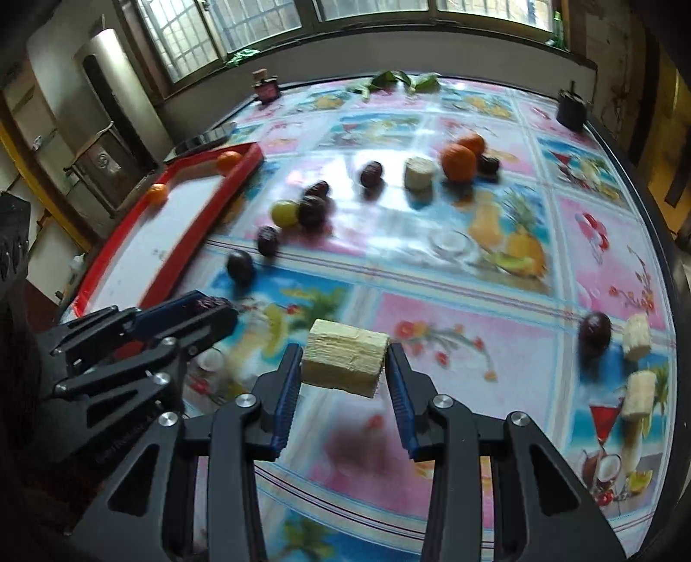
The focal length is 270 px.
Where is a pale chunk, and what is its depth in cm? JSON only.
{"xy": [344, 358], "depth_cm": 10.6}
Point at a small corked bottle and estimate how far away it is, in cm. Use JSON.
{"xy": [267, 88], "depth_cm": 48.6}
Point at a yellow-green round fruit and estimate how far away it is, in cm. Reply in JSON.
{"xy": [284, 211], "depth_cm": 21.7}
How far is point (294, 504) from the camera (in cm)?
11.0
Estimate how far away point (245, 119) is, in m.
0.476
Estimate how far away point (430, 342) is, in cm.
15.1
